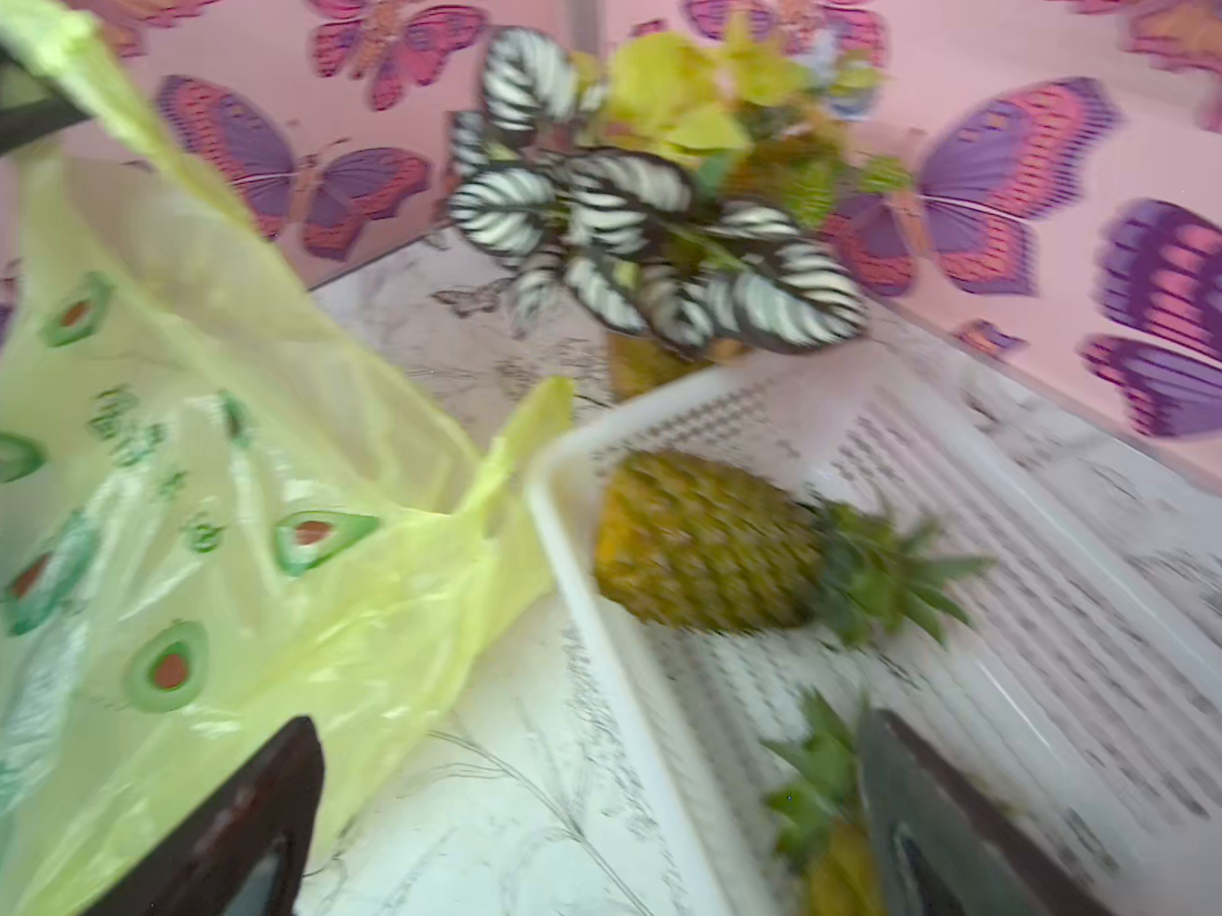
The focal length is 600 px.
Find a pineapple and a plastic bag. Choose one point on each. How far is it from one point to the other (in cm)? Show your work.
Pineapple: at (729, 558), depth ≈ 32.8 cm
Plastic bag: at (260, 550), depth ≈ 35.4 cm
Offset in the image plane ≈ 27.0 cm
Depth offset = 35.4 - 32.8 = 2.6 cm
Total distance = sqrt(offset in the image plane^2 + depth offset^2) = sqrt(27.0^2 + 2.6^2) = 27.1 cm
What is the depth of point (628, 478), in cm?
34.8
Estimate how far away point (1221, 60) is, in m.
0.373
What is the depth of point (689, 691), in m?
0.381
